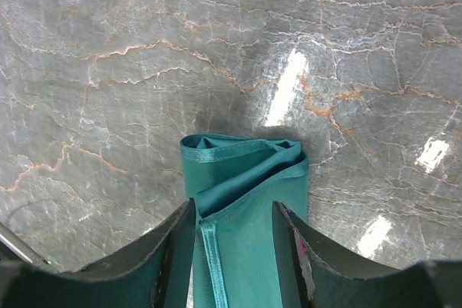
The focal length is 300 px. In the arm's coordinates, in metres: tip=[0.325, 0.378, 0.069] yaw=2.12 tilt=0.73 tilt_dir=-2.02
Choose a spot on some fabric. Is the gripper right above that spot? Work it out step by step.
Fabric: at (235, 177)
Spot straight below the gripper: (253, 192)
Offset right in the image ~ -0.011 m
Offset up in the image ~ 0.008 m
Image right, in the arm's axes = (cos(yaw), sin(yaw)) = (cos(2.12), sin(2.12)) = (-0.522, 0.853)
Image up, in the arm's axes = (-sin(yaw), cos(yaw)) = (-0.853, -0.522)
Move = offset right * image right + offset up * image up = -0.011 * (-0.522, 0.853) + 0.008 * (-0.853, -0.522) = (-0.001, -0.014) m
New position = tip + move = (0.325, 0.378) + (-0.001, -0.014) = (0.324, 0.364) m
Length of the move = sqrt((-0.001)**2 + (-0.014)**2) = 0.014 m
Lined up (within 0.02 m)? 0.014 < 0.02, so yes
